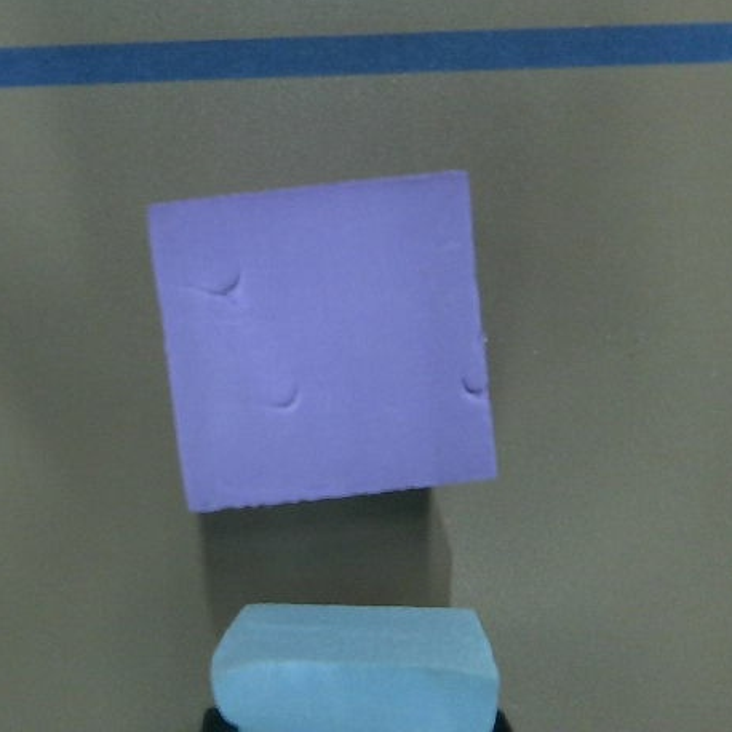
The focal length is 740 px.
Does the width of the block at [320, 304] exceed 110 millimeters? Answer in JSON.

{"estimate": false}

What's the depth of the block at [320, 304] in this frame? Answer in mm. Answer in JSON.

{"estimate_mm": 140}

